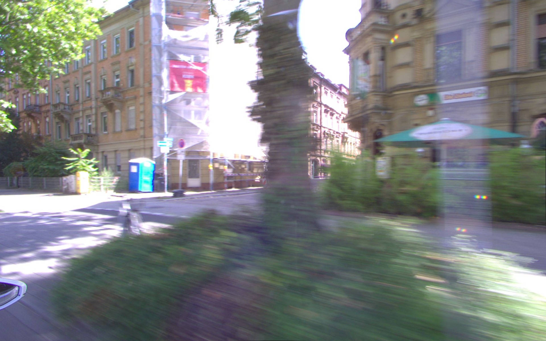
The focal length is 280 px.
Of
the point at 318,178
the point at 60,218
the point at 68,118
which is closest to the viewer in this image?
the point at 318,178

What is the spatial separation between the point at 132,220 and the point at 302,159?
10.5 feet

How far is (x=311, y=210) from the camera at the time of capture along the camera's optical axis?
10.0 feet

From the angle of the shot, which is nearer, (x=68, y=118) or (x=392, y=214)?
(x=392, y=214)

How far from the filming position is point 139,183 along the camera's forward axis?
18.6m

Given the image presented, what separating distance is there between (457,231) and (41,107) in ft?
146

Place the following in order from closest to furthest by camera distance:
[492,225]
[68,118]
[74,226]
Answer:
1. [492,225]
2. [74,226]
3. [68,118]

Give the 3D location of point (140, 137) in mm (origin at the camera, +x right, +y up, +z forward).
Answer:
(-11665, 3178, 24450)

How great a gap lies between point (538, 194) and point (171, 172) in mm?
20946

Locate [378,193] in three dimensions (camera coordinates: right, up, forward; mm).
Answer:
(3186, -520, 8420)

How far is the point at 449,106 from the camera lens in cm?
1235

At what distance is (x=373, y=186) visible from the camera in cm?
847

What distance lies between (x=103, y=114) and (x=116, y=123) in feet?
8.19

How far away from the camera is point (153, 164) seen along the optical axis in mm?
19286

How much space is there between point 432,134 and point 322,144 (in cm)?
738

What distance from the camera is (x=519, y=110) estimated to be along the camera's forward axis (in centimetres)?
1121

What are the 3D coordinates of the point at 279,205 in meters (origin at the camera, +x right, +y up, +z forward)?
(0.07, -0.31, 3.06)

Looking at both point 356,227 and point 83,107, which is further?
point 83,107

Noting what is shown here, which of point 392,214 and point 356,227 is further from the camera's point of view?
point 392,214

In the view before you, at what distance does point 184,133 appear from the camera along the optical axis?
21.0 metres

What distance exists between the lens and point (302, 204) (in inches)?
119

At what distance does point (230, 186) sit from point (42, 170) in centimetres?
1374

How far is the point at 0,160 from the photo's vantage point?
27.0 meters
